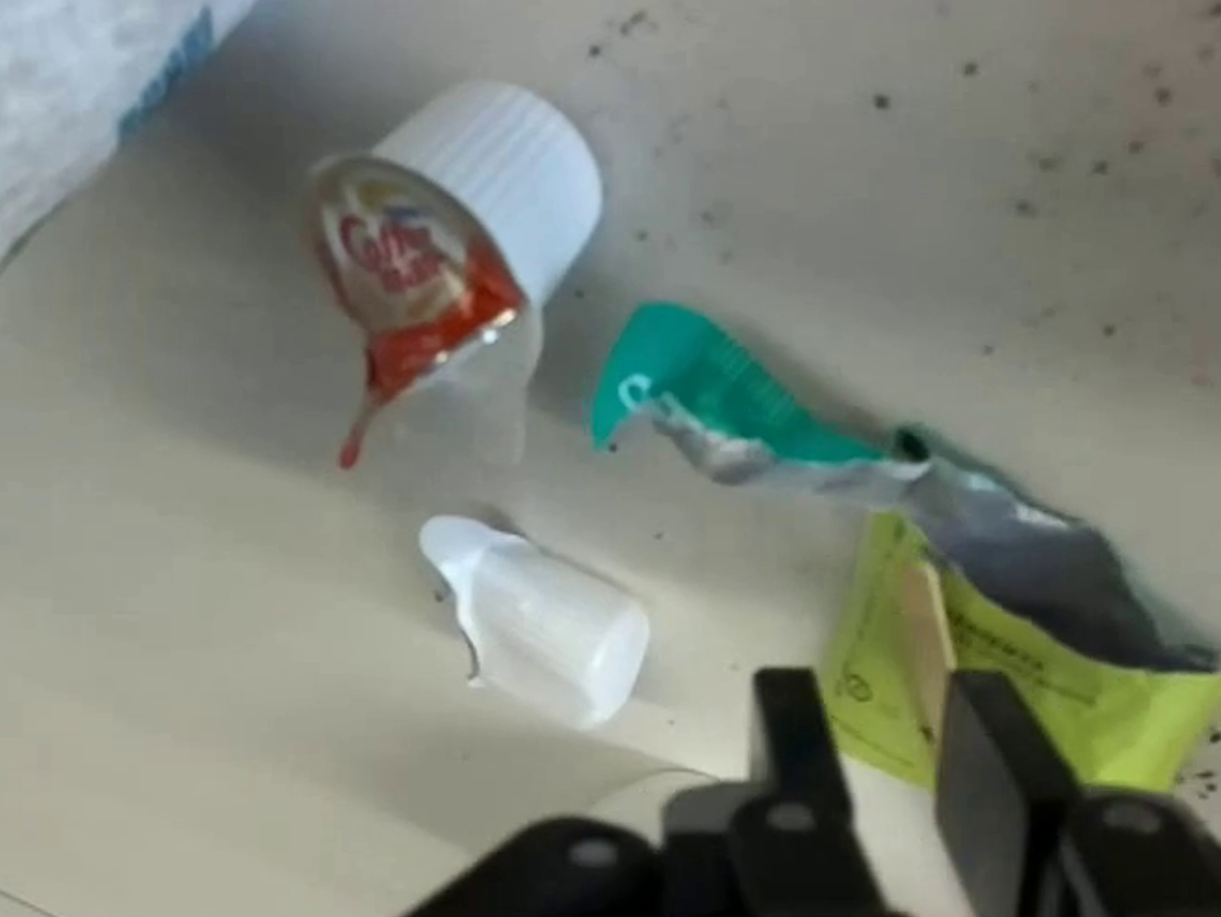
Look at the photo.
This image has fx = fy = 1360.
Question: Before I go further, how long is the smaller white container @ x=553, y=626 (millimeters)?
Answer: 38

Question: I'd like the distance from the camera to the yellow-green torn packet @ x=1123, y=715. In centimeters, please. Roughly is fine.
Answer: 20

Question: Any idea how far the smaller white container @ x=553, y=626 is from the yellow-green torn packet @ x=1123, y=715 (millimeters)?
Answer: 94

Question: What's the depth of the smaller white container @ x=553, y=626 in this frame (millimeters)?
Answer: 237

